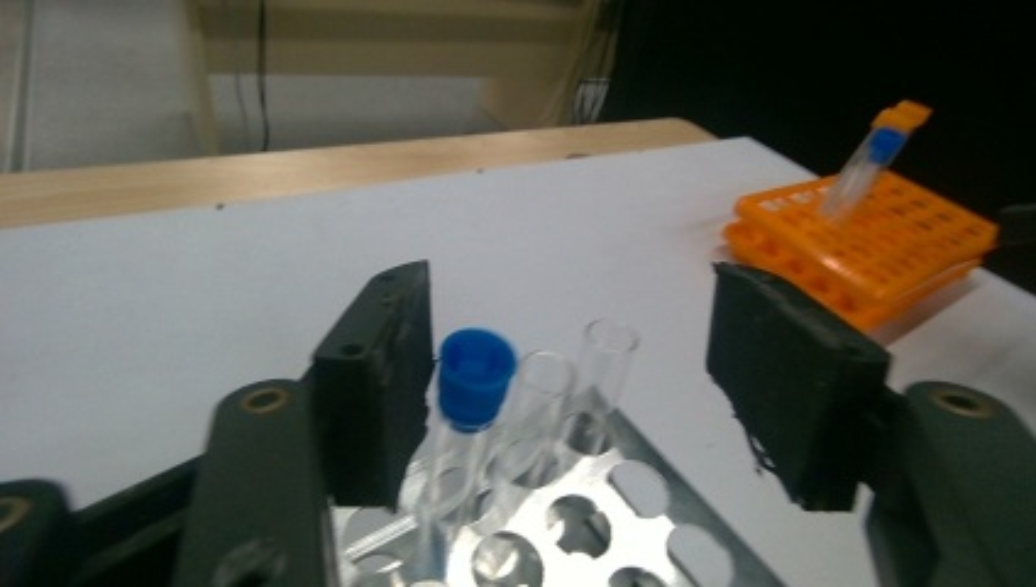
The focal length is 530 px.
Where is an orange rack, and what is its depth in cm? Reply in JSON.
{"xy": [868, 262], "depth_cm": 35.8}
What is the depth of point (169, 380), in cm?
23.5
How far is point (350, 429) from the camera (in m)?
0.07
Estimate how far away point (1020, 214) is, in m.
0.33
